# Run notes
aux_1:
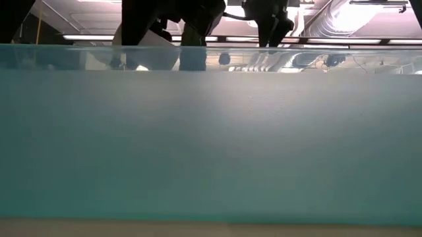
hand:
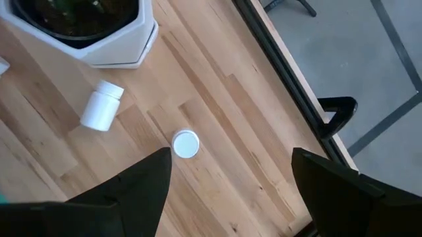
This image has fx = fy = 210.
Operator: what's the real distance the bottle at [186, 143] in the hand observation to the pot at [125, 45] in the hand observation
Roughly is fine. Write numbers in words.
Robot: Six inches.
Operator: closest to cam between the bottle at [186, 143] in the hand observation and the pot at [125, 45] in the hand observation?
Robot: The pot.
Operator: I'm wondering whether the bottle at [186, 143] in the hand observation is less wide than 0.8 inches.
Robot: No.
